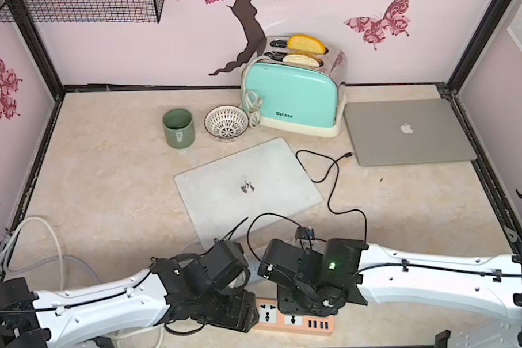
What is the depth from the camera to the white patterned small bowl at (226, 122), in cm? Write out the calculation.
Edge pixels: (204, 122), (248, 122)
True size ≈ 11.6 cm
Apparent size = 248 - 204 = 44 px
Focal length ≈ 420 px
Depth = focal length * true size / apparent size = 420 * 11.6 / 44 = 110.7 cm
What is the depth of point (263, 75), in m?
1.025
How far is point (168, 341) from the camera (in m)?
0.793
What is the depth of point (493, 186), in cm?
106.5
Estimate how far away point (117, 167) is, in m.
1.066
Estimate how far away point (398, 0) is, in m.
1.070
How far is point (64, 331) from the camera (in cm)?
45.3
